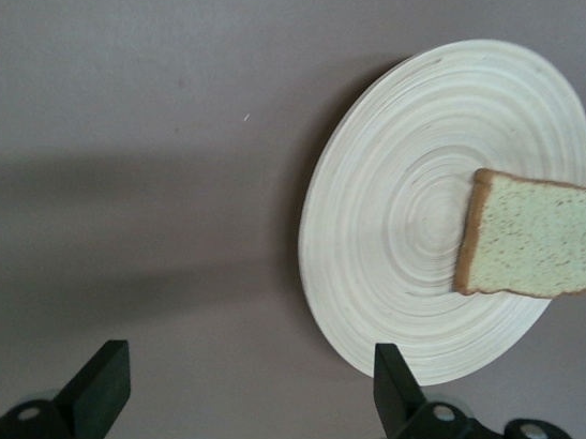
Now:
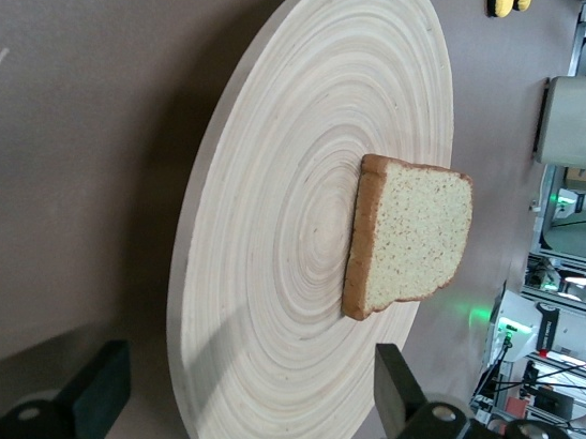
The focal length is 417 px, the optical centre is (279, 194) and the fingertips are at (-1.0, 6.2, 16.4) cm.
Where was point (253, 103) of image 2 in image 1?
[352, 135]
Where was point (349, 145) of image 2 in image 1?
[460, 160]
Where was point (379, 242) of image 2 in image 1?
[485, 237]
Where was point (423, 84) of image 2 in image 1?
[545, 112]
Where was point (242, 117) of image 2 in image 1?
[345, 143]
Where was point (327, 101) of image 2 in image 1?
[430, 130]
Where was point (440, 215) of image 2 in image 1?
[565, 226]
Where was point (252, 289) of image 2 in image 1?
[363, 243]
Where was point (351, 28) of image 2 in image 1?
[444, 83]
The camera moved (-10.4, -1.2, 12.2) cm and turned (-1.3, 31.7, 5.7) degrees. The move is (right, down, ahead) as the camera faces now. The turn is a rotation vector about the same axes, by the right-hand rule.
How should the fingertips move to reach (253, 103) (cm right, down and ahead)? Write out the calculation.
Match in image 1: (352, 135)
Lens distortion: small
With the camera's turn undone = (352, 135) rotated by (1.3, -31.7, -5.7) degrees = (105, 126)
Disparity in x = 105 - 253 = -148 px
Pixels from centre = 105 - 279 = -174 px
Depth = (focal length * move right - pixels from centre * move ahead) / disparity = (417 * (-10.4) - (-174) * 12.2) / (-148) = (-4336.8 - (-2122.8)) / (-148) = -2214 / (-148) = 15.0 cm
Right of the camera = (x - centre x) * depth / focal length = (253 - 279) * 15.0 / 417 = -0.9 cm
Down from the camera = (y - centre y) * depth / focal length = (103 - 194) * 15.0 / 417 = -3.3 cm
From the fingertips = (right, down, depth) - fingertips = (-0.9, -3.3, 15.0) - (-1.0, 6.2, 16.4) = (0.1, -9.5, -1.4) cm
Between the fingers? no
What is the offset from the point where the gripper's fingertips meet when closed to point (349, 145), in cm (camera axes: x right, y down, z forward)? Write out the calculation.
Match in image 1: (460, 160)
Lens distortion: small
With the camera's turn undone = (460, 160) rotated by (1.3, -31.7, -5.7) degrees = (215, 148)
Disparity in x = 215 - 349 = -134 px
Pixels from centre = 215 - 279 = -64 px
Depth = (focal length * move right - pixels from centre * move ahead) / disparity = (417 * (-10.4) - (-64) * 12.2) / (-134) = (-4336.8 - (-780.8)) / (-134) = -3556 / (-134) = 26.5 cm
Right of the camera = (x - centre x) * depth / focal length = (349 - 279) * 26.5 / 417 = 4.4 cm
Down from the camera = (y - centre y) * depth / focal length = (145 - 194) * 26.5 / 417 = -3.1 cm
From the fingertips = (right, down, depth) - fingertips = (4.4, -3.1, 26.5) - (-1.0, 6.2, 16.4) = (5.4, -9.3, 10.1) cm
Between the fingers? no
